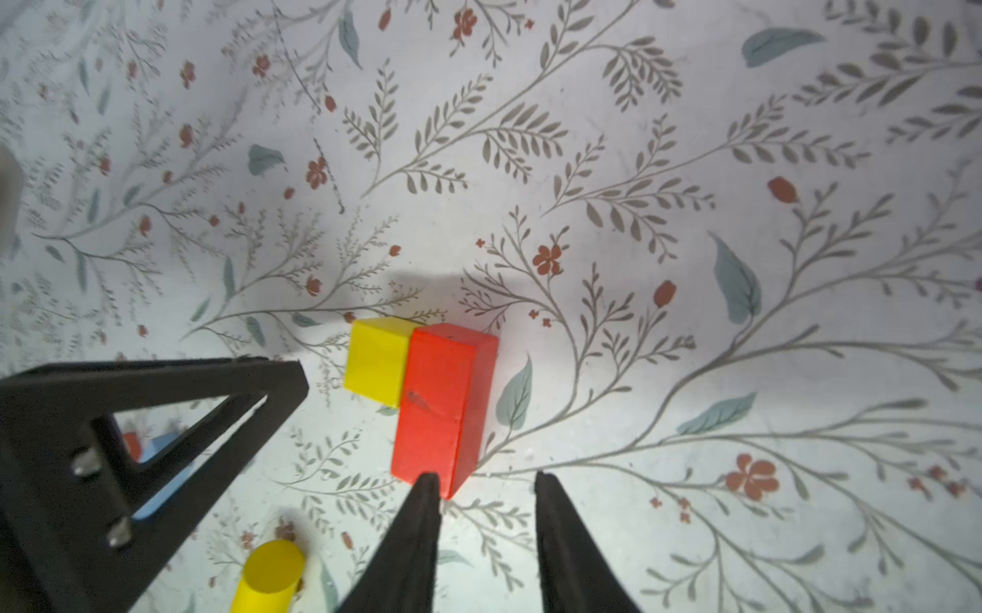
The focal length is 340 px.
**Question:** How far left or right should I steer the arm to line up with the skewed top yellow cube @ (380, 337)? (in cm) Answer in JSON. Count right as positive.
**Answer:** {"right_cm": -4.4}

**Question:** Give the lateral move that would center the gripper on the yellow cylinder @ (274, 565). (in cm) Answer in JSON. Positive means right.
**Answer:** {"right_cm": -11.6}

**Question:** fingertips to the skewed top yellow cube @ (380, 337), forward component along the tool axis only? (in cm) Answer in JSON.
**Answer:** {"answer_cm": 6.1}

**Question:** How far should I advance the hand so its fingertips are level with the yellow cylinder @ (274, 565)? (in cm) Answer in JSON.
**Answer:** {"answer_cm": 4.6}

